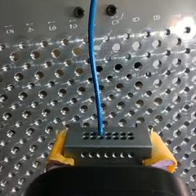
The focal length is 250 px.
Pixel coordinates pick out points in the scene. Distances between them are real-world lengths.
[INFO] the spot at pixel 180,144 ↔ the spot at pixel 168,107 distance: 5 centimeters
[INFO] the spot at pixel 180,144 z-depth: 28 centimeters
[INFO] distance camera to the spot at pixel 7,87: 25 centimeters
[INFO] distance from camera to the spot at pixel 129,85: 26 centimeters
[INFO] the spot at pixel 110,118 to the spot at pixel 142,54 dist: 7 centimeters
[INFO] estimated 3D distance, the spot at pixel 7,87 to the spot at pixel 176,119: 18 centimeters
